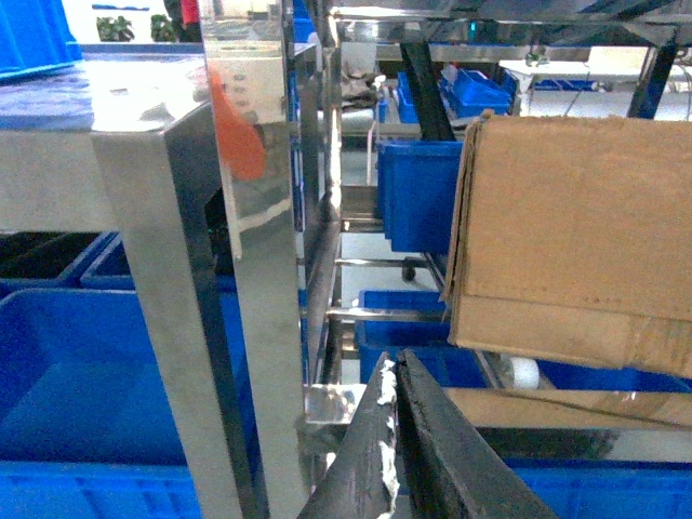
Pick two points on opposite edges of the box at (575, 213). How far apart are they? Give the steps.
Real span: about 19.9 cm
Edge pixels: (565, 361), (583, 118)
Span in pixels = sqrt((583 - 565)^2 + (361 - 118)^2) = 244 px
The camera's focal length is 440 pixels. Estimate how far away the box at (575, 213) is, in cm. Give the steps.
Distance from the camera = focal length * real span / span in pixels = 440 * 19.9 / 244 = 35.9 cm
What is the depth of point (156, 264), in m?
0.259
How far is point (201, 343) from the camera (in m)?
0.291
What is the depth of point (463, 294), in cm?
38.3
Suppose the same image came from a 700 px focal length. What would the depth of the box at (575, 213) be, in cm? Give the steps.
Distance from the camera = focal length * real span / span in pixels = 700 * 19.9 / 244 = 57.1 cm
